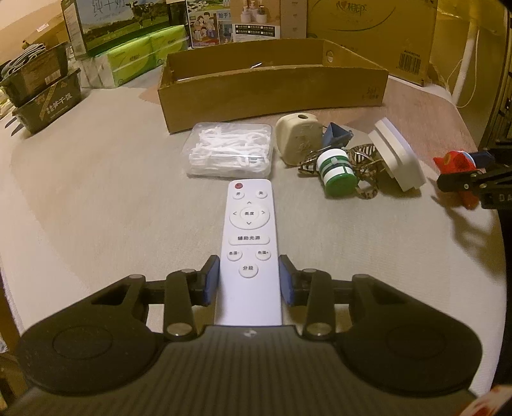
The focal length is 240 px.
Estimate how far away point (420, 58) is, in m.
0.376
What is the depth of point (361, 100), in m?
0.318
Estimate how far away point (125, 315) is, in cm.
6.1
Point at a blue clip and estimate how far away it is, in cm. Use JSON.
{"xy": [334, 133], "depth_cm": 21.8}
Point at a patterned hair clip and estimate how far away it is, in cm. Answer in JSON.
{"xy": [365, 179], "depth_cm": 21.4}
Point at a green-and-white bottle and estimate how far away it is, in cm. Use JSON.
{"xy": [338, 173], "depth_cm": 19.2}
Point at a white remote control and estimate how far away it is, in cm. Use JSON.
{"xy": [250, 237], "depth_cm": 16.0}
